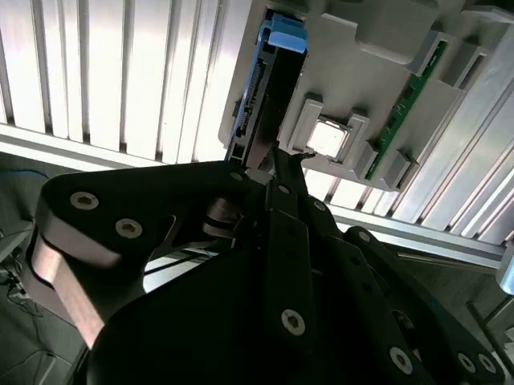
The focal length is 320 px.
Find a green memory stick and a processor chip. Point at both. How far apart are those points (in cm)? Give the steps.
Green memory stick: pixel (406, 108), depth ≈ 27.6 cm
Processor chip: pixel (328, 137), depth ≈ 30.9 cm
Offset in the image plane ≈ 6.4 cm
Depth offset = 30.9 − 27.6 = 3.3 cm
Total distance = √(offset in the image plane² + depth offset²) = √(6.4² + 3.3²) = 7.2 cm
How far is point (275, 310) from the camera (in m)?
0.065
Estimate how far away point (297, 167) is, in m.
0.153
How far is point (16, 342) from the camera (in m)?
2.045
